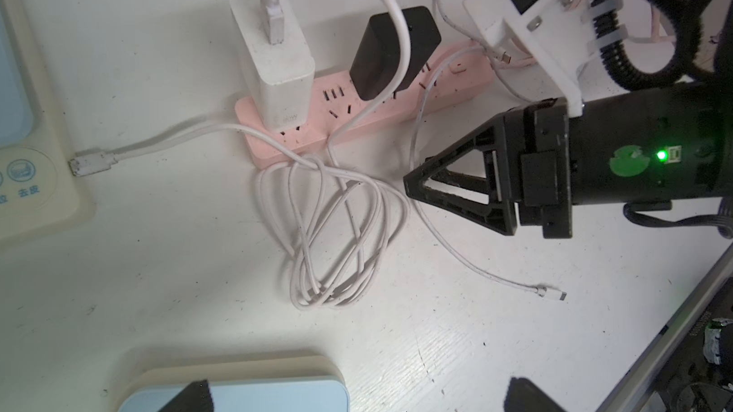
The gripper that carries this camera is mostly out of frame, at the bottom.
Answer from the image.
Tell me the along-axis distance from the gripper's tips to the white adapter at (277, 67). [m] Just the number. 0.118
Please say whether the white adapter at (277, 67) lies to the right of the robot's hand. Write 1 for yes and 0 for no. 0
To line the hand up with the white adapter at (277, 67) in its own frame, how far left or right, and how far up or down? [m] left by 0.045, up by 0.085
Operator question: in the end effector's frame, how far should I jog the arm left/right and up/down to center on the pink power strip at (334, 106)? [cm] left by 2.0, up by 5.8
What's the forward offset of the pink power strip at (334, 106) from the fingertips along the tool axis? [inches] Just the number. 7.1
